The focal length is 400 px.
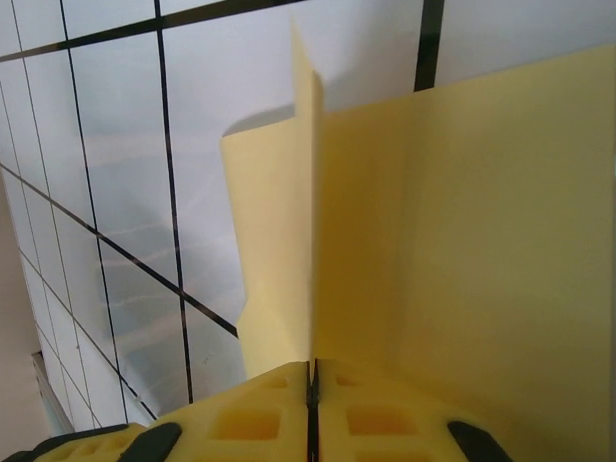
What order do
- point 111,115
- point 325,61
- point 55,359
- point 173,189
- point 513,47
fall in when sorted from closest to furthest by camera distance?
point 513,47 → point 325,61 → point 173,189 → point 111,115 → point 55,359

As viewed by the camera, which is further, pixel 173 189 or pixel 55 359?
pixel 55 359

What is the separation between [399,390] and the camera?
0.243 feet

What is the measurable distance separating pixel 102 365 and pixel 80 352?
64 mm

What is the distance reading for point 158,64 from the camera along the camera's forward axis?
136mm

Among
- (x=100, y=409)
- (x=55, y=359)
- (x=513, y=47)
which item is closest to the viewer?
(x=513, y=47)

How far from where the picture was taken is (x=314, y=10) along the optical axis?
0.084 m

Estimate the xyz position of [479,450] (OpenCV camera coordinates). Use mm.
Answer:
(25, 31, 56)

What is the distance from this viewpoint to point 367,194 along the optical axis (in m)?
0.082

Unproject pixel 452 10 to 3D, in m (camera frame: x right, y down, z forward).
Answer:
(0.024, -0.036, 0.065)

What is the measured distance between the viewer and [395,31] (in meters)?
0.072

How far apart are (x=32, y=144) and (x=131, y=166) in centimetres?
19.0

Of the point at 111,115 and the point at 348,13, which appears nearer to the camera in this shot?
the point at 348,13

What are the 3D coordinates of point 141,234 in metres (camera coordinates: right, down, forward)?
(-0.076, 0.002, 0.179)

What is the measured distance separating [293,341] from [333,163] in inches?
1.97

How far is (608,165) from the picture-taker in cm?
5.4

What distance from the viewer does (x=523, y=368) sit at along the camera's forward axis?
0.224 ft

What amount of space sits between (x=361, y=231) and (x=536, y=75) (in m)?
0.042

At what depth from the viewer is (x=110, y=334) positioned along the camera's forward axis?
0.839ft

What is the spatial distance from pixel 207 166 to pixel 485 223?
0.291 feet

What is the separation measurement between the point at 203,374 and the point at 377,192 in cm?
12.2

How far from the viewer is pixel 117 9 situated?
0.489 ft
